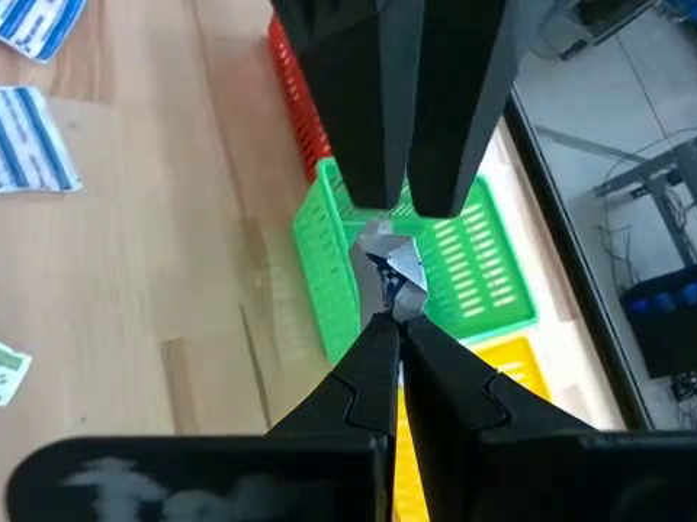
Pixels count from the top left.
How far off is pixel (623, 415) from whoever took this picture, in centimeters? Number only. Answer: 44.1
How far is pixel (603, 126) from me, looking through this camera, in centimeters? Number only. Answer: 327.1
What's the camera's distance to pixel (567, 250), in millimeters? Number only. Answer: 478
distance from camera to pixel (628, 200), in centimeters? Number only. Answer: 299.6
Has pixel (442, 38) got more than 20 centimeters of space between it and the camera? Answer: No
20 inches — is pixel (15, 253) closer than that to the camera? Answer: Yes
